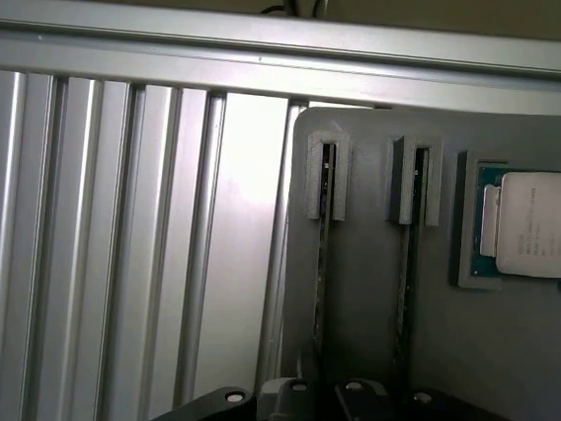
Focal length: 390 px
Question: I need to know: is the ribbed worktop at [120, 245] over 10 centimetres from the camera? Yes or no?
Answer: yes

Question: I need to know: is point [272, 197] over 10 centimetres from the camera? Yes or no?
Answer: yes

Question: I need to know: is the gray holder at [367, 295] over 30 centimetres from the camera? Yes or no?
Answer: no

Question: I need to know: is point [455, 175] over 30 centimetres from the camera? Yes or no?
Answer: no

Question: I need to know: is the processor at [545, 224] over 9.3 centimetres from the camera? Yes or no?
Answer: yes

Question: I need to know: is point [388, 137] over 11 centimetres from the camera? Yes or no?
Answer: yes

